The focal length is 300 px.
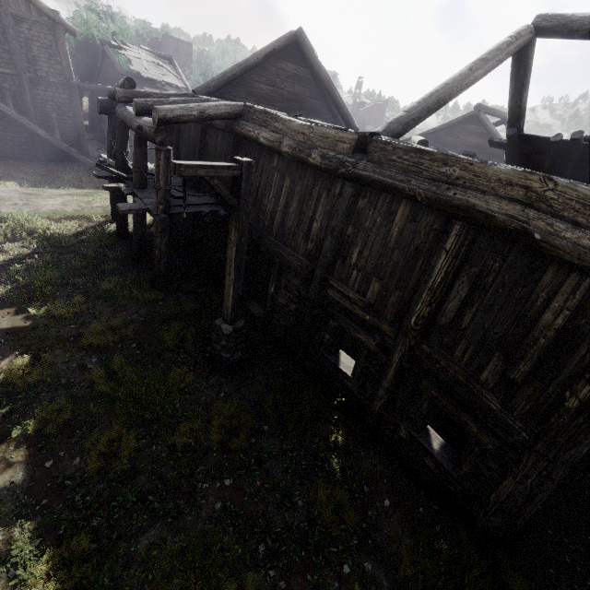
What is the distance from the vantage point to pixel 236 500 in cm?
490

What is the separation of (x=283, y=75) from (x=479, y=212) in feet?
42.6

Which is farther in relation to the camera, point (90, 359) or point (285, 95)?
point (285, 95)

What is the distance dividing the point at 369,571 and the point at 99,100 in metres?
16.2

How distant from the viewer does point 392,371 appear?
5781mm

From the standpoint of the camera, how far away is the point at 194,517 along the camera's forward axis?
459cm

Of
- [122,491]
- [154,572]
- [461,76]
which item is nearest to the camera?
[154,572]

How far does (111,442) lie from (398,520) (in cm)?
523

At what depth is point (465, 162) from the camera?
14.4 ft

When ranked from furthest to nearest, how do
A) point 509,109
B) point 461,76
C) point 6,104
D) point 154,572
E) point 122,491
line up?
point 6,104
point 509,109
point 461,76
point 122,491
point 154,572

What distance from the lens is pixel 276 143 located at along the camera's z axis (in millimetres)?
7449

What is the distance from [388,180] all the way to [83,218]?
48.3 feet

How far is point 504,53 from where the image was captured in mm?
6750

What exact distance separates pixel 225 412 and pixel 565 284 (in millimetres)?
5926

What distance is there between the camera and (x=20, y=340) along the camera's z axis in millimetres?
7000

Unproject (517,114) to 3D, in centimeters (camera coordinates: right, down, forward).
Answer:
(678, -549, 898)

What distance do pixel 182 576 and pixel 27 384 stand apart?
190 inches

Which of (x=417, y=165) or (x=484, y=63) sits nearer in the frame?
(x=417, y=165)

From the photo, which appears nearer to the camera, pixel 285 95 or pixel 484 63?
pixel 484 63

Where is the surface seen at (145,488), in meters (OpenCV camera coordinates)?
(-2.45, 3.15, 4.82)

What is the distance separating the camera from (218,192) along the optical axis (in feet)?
16.9

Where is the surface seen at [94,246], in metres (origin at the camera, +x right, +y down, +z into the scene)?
(-7.99, -1.93, 11.76)

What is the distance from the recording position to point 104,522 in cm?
434
